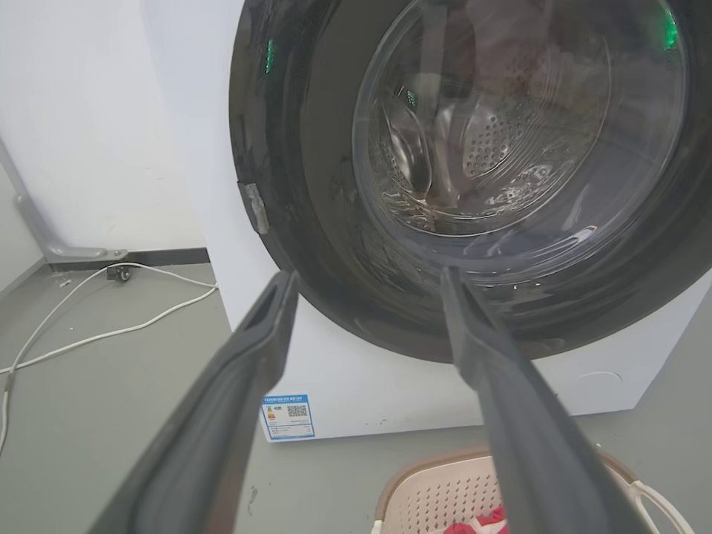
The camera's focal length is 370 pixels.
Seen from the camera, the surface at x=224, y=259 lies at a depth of 40.0 cm.
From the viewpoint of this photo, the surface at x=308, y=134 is 30.8 cm away.
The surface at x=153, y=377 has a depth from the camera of 79.3 cm.
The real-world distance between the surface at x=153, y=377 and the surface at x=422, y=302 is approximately 65.9 cm.
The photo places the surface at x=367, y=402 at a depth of 55.4 cm.
